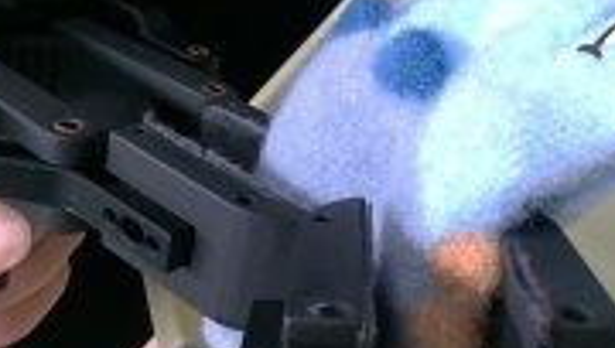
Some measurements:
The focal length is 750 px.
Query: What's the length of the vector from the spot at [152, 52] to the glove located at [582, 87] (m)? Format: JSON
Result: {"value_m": 0.118}
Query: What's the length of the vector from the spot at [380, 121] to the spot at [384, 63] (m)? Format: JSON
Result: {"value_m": 0.008}
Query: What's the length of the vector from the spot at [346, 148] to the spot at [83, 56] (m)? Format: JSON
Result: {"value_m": 0.080}
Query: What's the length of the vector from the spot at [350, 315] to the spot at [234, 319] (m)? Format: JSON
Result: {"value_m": 0.055}
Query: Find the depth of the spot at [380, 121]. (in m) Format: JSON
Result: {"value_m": 0.106}
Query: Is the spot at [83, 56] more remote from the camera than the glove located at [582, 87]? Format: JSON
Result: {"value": true}
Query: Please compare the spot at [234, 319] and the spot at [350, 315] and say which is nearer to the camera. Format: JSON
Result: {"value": "spot at [350, 315]"}
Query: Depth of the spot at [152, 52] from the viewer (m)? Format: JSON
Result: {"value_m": 0.178}
